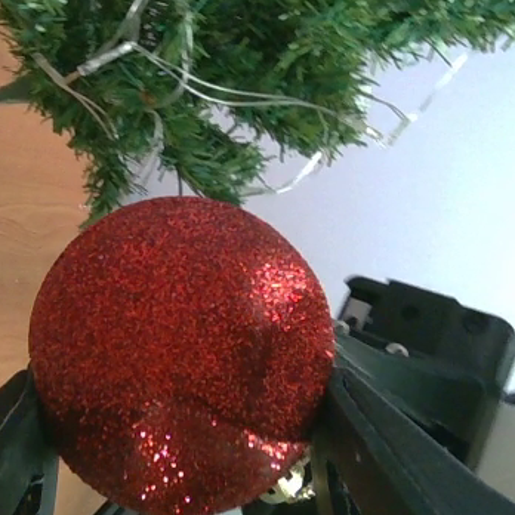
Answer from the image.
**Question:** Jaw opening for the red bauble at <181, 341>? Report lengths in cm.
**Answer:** 4.5 centimeters.

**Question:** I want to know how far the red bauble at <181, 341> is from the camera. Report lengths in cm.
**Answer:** 8.3 centimeters.

